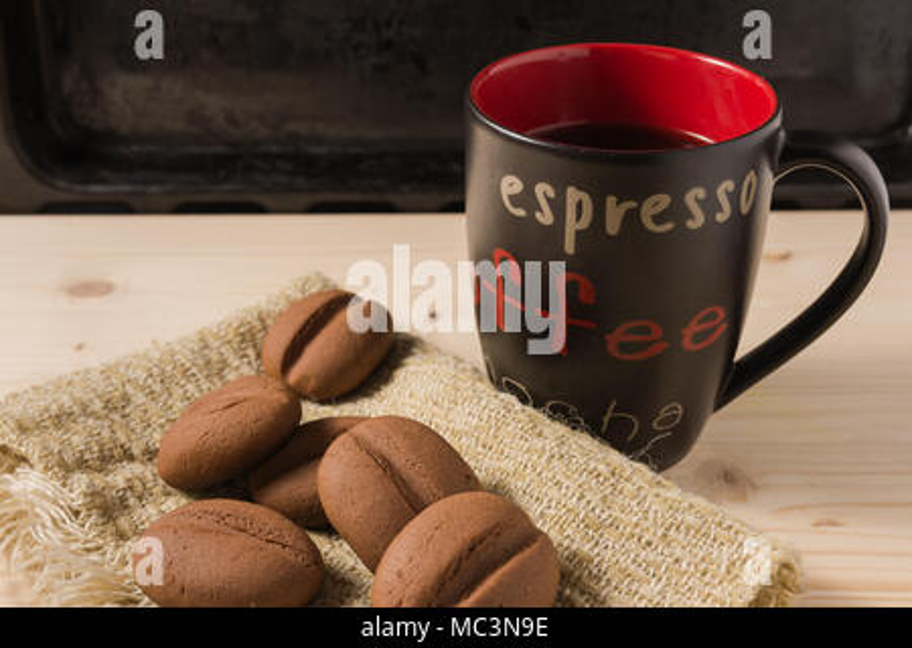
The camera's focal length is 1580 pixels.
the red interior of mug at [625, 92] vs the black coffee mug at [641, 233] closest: The black coffee mug.
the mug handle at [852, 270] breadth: 3.7 centimeters.
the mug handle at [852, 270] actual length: 8.3 centimeters.
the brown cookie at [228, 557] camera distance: 40.0 centimeters.
